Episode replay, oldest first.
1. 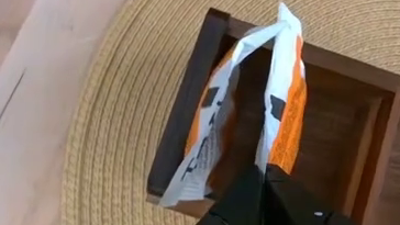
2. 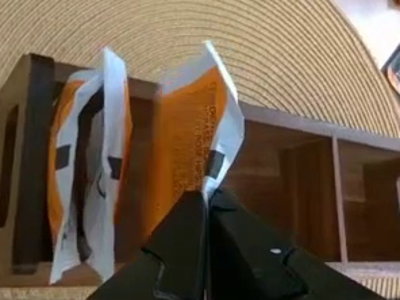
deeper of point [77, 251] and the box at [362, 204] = box at [362, 204]
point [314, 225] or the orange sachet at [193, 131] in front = orange sachet at [193, 131]
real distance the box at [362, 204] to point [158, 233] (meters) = 0.25
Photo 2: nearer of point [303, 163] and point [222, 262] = point [222, 262]
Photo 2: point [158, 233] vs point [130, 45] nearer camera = point [158, 233]
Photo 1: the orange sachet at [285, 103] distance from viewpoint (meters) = 0.12
